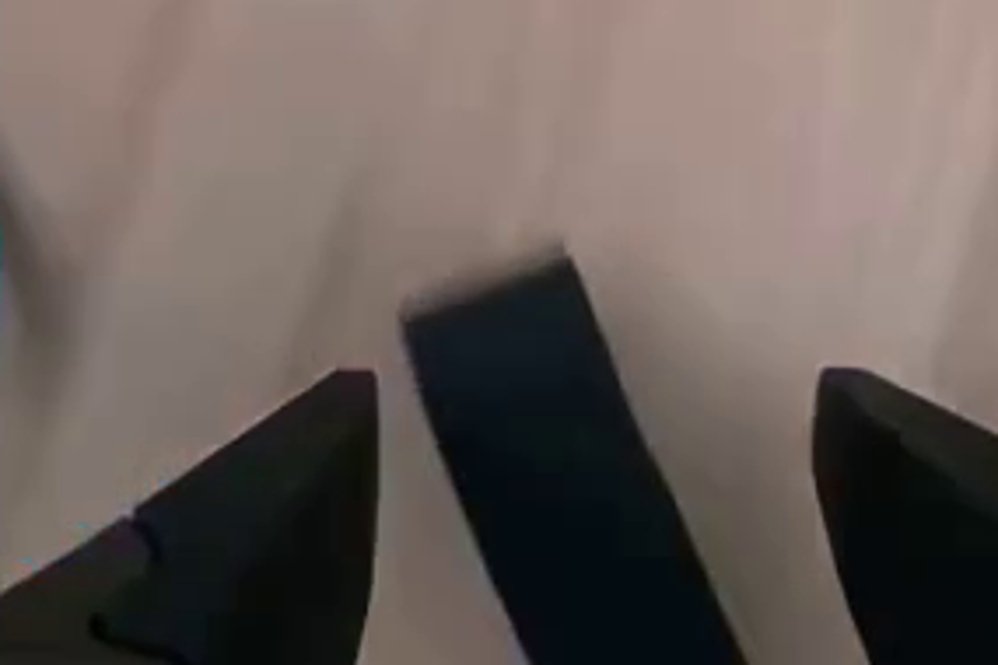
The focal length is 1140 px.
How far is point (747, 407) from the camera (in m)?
0.127
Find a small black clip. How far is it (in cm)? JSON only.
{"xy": [579, 533], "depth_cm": 11.2}
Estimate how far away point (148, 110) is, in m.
0.134
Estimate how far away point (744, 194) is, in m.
0.129
